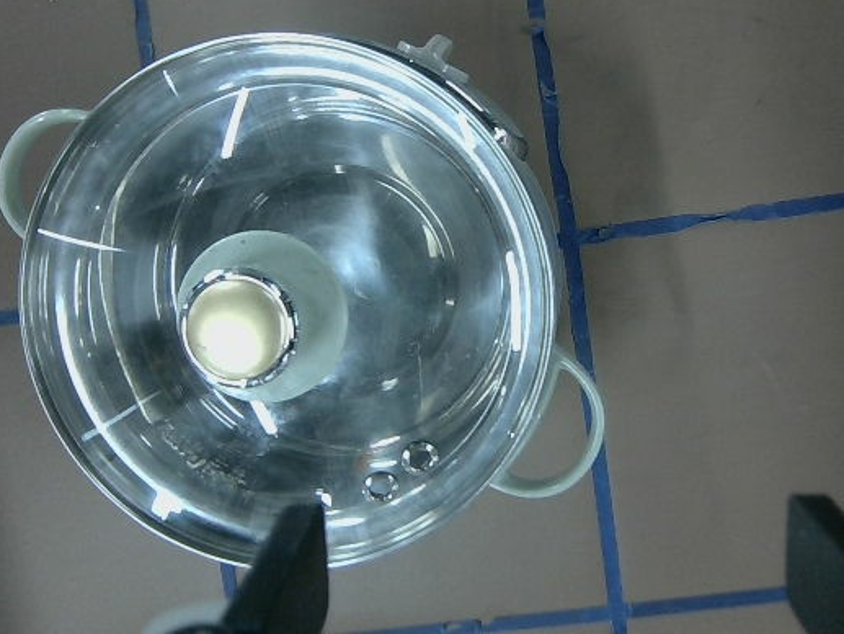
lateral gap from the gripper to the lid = Left 9 cm.
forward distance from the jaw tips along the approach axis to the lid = 12 cm.
